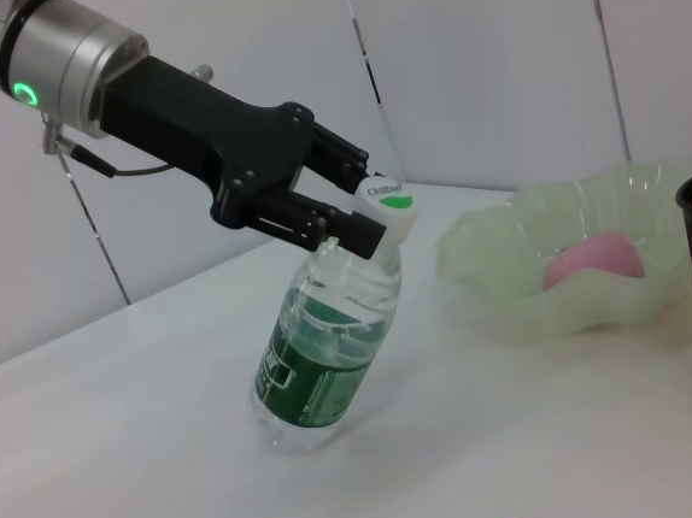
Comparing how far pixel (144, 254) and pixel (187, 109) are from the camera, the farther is pixel (144, 254).
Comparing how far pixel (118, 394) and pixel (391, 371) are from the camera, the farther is pixel (118, 394).
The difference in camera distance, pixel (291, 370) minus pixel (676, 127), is -0.211 metres.
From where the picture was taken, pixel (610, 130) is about 0.657 metres away.
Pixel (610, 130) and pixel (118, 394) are 0.489 metres apart.
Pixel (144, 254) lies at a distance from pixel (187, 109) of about 0.592 metres.
